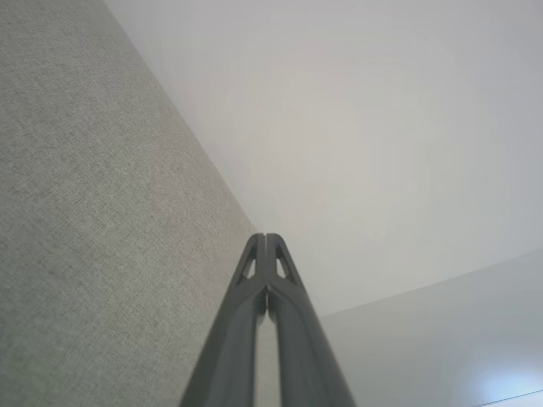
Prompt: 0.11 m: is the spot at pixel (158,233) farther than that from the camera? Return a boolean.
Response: true

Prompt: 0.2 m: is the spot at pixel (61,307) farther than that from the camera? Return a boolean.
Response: false

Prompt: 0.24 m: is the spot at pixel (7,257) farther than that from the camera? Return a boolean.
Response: false

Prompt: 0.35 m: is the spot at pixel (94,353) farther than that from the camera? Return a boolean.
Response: false

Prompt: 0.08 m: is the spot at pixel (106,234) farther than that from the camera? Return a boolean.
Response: true

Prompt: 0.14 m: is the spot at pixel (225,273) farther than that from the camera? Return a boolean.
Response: true

